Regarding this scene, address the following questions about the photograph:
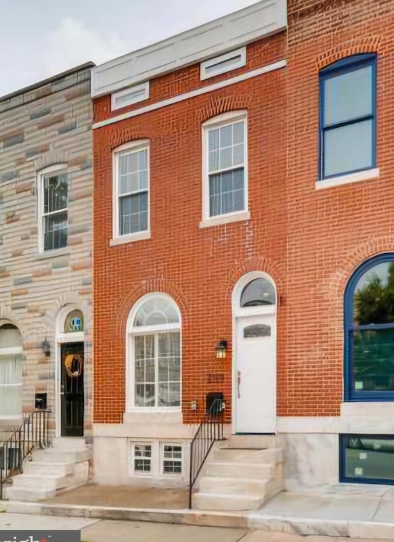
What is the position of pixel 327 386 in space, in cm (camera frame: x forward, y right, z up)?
(1126, 203, -179)

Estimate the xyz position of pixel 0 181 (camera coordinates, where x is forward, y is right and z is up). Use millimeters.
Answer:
(16408, -4438, 2032)

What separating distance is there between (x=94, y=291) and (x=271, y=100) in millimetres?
5162

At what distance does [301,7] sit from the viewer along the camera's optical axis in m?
12.2

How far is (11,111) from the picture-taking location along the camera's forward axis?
16.4 metres

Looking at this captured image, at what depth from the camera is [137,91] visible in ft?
46.9

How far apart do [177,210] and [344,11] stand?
4483 millimetres

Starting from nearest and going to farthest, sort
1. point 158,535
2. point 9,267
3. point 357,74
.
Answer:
point 158,535, point 357,74, point 9,267

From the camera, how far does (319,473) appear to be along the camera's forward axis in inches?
440

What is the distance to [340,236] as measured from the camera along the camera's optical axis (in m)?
11.4

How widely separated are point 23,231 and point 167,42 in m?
5.14

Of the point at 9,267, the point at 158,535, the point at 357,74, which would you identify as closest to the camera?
the point at 158,535

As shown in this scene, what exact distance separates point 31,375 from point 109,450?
8.60 ft

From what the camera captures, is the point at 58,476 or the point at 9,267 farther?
the point at 9,267

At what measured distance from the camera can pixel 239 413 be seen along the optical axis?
12.4m

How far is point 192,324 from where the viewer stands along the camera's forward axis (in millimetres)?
13018

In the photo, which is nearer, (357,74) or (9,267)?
(357,74)

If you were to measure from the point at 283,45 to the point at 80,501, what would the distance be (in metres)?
8.37

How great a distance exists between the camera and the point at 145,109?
14107 mm

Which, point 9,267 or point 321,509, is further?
point 9,267

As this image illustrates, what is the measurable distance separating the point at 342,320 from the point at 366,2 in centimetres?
506

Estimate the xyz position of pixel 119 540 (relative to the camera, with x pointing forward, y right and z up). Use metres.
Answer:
(9.70, -1.03, -3.58)

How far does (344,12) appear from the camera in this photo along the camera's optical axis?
38.4ft
